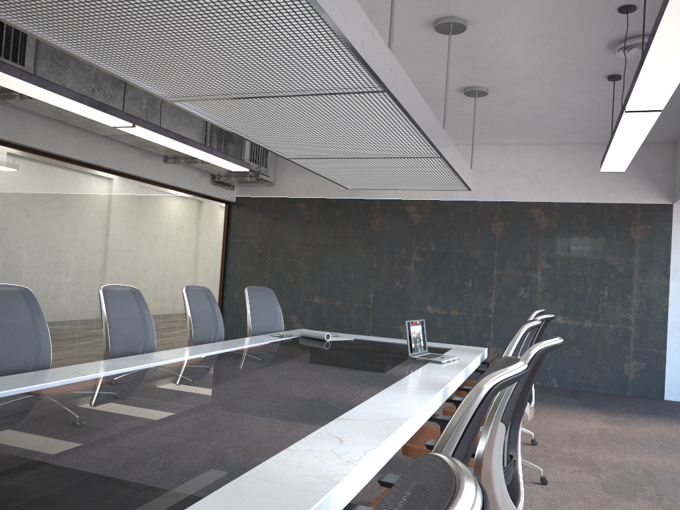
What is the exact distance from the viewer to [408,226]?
29.1ft

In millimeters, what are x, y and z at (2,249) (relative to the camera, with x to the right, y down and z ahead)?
(-3382, -57, 5910)

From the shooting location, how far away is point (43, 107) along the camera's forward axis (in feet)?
17.5

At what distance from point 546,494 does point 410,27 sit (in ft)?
11.8

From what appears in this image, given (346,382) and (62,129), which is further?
(62,129)

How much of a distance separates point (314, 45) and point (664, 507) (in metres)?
3.51

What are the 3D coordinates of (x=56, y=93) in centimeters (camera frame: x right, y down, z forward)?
(-199, -113, 412)

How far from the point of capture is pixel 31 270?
6248 mm

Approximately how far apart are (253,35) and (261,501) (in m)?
1.84

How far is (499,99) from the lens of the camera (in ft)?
21.1

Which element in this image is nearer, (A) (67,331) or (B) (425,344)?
(B) (425,344)

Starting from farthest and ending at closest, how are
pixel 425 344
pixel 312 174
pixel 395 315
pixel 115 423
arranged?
1. pixel 312 174
2. pixel 395 315
3. pixel 425 344
4. pixel 115 423

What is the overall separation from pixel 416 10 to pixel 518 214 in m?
4.56

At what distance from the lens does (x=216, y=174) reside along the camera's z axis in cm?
856

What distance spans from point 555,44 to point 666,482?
348cm

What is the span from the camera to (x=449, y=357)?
173 inches

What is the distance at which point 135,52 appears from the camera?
9.08 feet

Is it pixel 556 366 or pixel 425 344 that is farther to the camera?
pixel 556 366

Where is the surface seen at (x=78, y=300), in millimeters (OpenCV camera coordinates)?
(-3058, 532, 6892)

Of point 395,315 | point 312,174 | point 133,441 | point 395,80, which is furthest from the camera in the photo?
point 312,174

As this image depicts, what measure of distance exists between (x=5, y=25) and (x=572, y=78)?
15.8 ft

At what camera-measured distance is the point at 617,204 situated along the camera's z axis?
311 inches

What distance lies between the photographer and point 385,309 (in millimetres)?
8919
